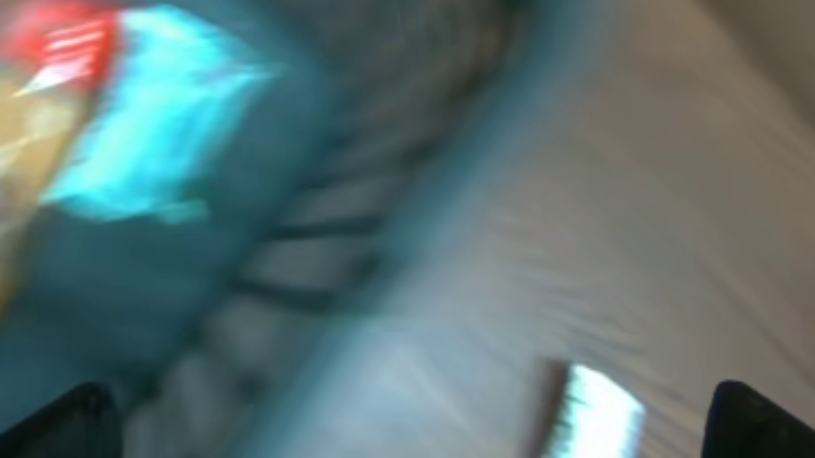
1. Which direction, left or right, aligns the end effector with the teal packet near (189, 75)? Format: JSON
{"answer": "left"}
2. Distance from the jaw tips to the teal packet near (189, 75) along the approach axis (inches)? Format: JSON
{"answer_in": 14.1}
